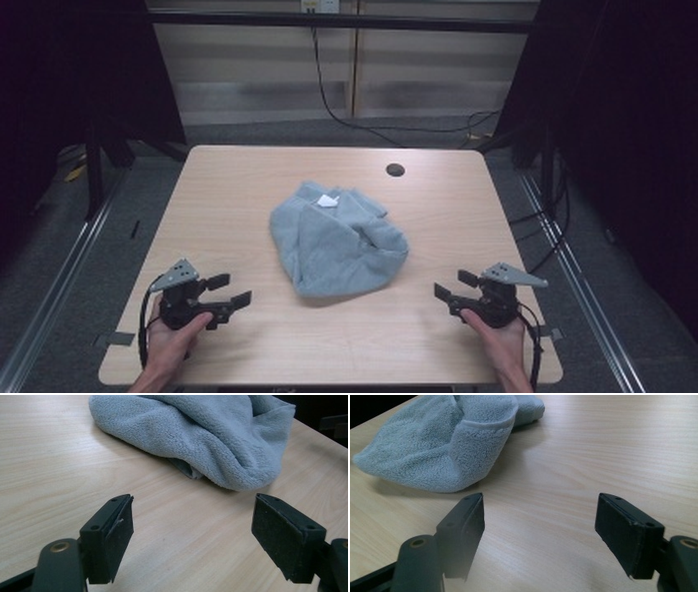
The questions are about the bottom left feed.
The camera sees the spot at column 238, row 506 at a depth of twenty-two centimetres.
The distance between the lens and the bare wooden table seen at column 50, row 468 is eighteen centimetres.
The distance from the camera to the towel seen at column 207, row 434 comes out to twenty-one centimetres.
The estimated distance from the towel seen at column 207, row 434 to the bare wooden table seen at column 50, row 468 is seventeen centimetres.
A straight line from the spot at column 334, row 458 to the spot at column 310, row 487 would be nineteen centimetres long.
